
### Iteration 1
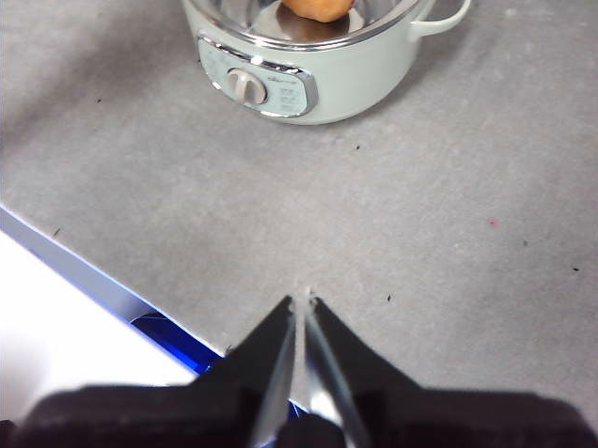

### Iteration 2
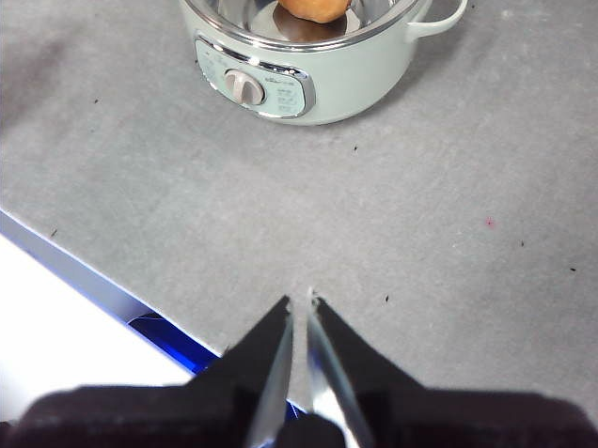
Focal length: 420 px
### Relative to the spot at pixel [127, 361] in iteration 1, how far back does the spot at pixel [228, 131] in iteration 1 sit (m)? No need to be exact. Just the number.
0.06

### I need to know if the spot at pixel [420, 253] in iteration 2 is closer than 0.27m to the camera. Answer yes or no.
no

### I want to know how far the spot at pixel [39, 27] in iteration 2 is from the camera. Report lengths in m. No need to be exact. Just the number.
0.53

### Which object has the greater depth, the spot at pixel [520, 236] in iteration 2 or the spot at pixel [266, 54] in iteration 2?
spot at pixel [520, 236] in iteration 2

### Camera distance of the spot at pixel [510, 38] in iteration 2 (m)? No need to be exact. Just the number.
0.50

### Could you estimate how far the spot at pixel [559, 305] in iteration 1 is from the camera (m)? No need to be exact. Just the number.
0.41

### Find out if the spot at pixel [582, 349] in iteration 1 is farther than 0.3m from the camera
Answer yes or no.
yes

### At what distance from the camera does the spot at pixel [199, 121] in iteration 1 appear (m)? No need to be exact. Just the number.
0.48

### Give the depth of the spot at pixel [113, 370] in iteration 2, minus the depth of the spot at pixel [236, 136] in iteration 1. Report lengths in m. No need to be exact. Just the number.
-0.06

